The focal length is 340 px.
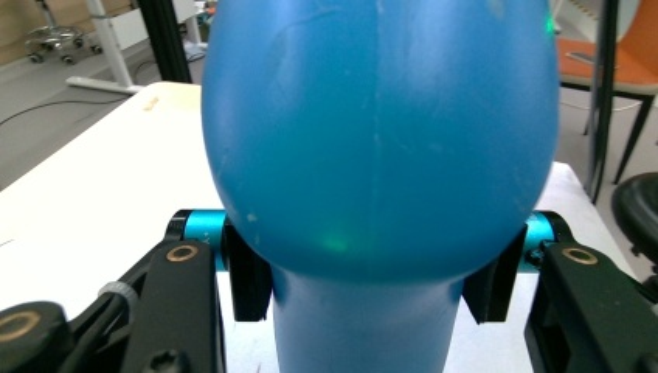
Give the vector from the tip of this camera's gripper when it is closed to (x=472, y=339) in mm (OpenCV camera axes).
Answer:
(88, 97, 115)

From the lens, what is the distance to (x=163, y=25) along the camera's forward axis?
4.024 ft

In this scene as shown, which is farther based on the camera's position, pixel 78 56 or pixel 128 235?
pixel 78 56

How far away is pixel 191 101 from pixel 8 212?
0.821ft

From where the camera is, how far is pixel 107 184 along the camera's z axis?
33.1 cm

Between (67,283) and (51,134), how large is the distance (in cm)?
179.1

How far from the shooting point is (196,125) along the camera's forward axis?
425mm

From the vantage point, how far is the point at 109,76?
210.8 cm

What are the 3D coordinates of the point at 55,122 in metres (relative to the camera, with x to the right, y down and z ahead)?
(-1.384, -0.325, 1.685)

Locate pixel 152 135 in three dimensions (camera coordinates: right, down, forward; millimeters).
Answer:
(-211, -60, 401)

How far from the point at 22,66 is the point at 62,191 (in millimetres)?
2629

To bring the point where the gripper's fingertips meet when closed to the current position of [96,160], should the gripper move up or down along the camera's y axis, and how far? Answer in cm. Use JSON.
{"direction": "up", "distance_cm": 3.5}

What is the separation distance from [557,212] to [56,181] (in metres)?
0.501

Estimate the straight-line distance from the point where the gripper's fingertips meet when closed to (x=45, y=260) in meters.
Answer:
0.278

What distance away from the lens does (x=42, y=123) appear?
5.451 ft

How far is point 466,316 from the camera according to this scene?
24.2 centimetres

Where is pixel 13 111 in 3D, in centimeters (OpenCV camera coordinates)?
(-164.6, -39.2, 174.2)

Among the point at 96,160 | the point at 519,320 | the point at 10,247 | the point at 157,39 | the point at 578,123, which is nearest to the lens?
the point at 519,320

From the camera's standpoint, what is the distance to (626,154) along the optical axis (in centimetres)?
141.0

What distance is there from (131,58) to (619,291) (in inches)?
114.14

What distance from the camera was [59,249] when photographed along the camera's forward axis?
27.0 cm

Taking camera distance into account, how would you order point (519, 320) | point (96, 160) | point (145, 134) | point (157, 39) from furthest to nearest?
1. point (157, 39)
2. point (145, 134)
3. point (96, 160)
4. point (519, 320)

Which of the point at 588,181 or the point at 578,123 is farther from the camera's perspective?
the point at 578,123

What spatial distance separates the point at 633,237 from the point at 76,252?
0.840 meters

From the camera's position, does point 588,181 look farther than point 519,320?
Yes

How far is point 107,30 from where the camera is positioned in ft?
6.106

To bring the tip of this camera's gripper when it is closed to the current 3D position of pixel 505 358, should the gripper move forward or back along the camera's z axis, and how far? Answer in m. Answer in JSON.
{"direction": "forward", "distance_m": 0.107}
